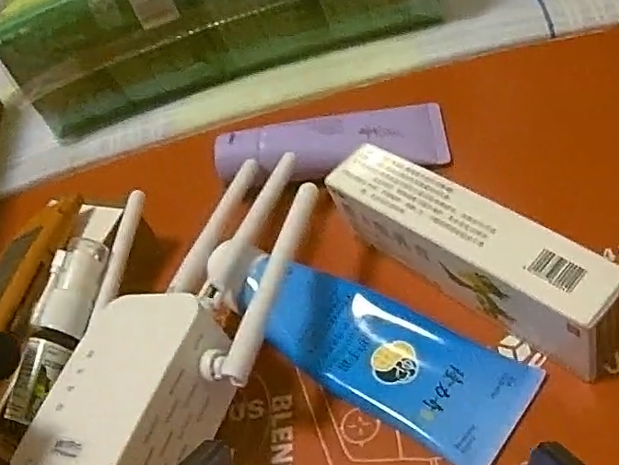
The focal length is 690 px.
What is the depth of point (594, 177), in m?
0.292
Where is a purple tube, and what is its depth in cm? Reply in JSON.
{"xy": [410, 132], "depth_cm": 32.6}
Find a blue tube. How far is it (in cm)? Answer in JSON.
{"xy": [420, 377], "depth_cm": 24.8}
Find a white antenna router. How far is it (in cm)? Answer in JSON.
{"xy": [149, 386], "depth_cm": 21.2}
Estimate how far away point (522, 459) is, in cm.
22.8
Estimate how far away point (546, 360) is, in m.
0.247
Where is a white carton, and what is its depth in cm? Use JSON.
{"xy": [497, 261], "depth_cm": 23.1}
